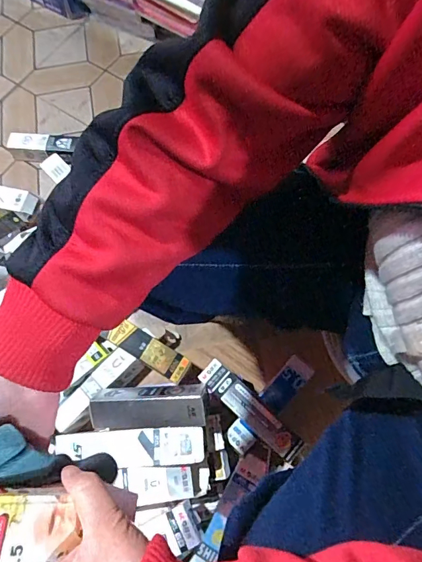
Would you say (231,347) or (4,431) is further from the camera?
(231,347)

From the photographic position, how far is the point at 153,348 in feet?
2.100

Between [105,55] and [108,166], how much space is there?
2.890 feet

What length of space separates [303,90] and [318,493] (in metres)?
0.325

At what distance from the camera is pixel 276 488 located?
15.47 inches

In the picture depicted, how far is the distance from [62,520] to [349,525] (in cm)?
21.8

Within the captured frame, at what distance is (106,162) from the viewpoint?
0.862 feet

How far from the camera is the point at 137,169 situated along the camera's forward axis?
0.855 feet

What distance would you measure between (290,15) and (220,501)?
0.613 metres

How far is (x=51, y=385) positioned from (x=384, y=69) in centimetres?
28.1

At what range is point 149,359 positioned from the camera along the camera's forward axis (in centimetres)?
63.8

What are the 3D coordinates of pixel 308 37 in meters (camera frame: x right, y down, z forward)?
(0.049, -0.123, 0.203)

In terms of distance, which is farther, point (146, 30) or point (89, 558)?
point (146, 30)

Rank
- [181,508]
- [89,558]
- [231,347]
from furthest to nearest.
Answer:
[231,347] → [181,508] → [89,558]

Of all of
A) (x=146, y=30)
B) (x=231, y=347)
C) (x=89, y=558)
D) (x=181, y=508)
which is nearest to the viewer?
(x=89, y=558)

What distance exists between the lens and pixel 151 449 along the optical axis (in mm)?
596

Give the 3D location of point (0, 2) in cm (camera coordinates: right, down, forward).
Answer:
(-55.3, -72.9, 103.5)

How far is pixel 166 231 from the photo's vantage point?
0.284 m

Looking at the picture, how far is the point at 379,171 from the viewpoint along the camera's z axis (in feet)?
0.792

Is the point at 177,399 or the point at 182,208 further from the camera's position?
the point at 177,399

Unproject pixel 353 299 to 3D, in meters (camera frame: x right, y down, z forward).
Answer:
(0.149, 0.020, 0.429)

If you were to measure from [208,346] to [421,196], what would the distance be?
21.77 inches

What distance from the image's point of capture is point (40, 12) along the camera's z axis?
101.1 centimetres
